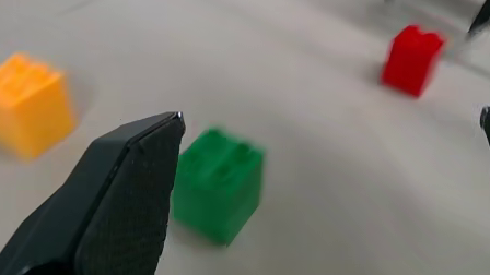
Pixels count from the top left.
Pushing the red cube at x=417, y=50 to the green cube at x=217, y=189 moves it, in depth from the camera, closer
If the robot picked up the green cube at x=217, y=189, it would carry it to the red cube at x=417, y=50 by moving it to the right in the frame.
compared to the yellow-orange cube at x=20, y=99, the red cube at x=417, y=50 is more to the right in this shot.
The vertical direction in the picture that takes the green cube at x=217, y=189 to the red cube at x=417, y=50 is up.
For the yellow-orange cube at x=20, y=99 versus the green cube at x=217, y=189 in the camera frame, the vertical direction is up.
